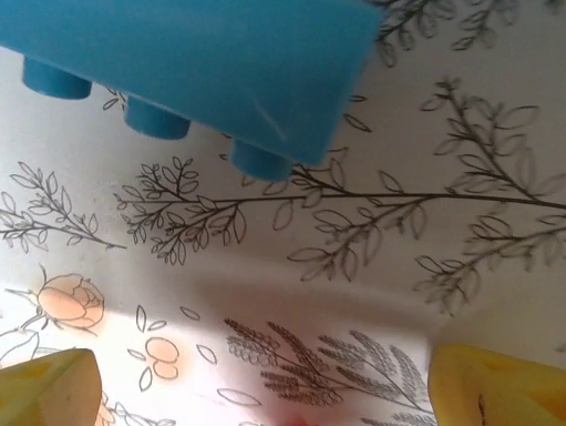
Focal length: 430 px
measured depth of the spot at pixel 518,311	0.09 m.
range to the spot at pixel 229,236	0.09 m.
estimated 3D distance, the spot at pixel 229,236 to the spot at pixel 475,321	0.05 m.
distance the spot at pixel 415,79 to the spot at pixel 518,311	0.05 m.
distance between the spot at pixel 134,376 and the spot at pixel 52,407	0.04 m.
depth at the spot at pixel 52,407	0.07 m.
